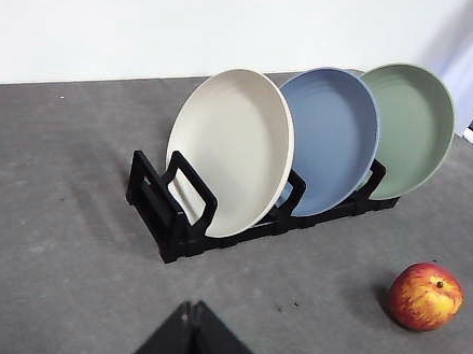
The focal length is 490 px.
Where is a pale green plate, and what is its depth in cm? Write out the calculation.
Position in the image: (409, 127)
Endpoints: (405, 64), (414, 188)
Apparent size = sqrt((414 - 405)**2 + (188 - 64)**2) = 124 px
Actual size ~ 18.1 cm
Depth = focal length * actual size / apparent size = 490 * 18.1 / 124 = 71.5 cm
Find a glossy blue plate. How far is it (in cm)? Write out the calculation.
Position in the image: (331, 139)
Endpoints: (326, 69), (338, 202)
Apparent size = sqrt((338 - 326)**2 + (202 - 69)**2) = 134 px
Actual size ~ 18.1 cm
Depth = focal length * actual size / apparent size = 490 * 18.1 / 134 = 66.2 cm
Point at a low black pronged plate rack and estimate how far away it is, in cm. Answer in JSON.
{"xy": [175, 220], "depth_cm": 53.0}
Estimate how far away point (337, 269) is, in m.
0.632
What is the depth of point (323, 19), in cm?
101.6
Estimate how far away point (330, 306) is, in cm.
57.9
